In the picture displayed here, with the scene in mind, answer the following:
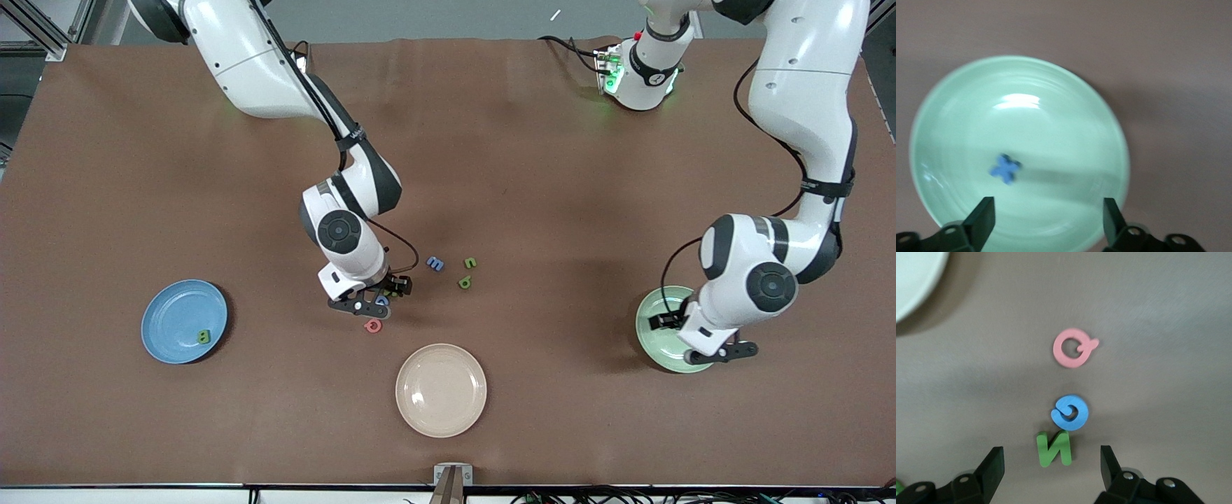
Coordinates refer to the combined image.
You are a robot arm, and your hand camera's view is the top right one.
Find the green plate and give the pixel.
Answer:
(1105, 133)

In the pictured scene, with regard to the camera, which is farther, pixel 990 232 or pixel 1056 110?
pixel 1056 110

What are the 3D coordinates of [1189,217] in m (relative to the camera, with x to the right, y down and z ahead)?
(0.127, 0.093, 0.215)

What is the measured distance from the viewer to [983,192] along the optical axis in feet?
0.728

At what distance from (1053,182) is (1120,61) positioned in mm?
131

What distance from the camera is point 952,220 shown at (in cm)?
21.3

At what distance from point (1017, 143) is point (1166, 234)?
0.590ft

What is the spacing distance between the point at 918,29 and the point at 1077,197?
22.2 cm

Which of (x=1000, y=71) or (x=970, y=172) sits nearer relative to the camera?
(x=1000, y=71)

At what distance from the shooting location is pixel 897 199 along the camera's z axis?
0.234 m

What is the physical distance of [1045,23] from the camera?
0.194 meters

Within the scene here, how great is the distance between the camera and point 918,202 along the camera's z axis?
232 mm

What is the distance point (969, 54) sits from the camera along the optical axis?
0.667ft

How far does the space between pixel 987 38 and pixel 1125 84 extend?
0.135 meters

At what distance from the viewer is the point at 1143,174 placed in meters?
0.211

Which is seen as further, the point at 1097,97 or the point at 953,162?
the point at 953,162

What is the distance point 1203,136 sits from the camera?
201 mm

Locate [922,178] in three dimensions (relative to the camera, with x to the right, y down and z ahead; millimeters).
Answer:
(-135, 50, 203)
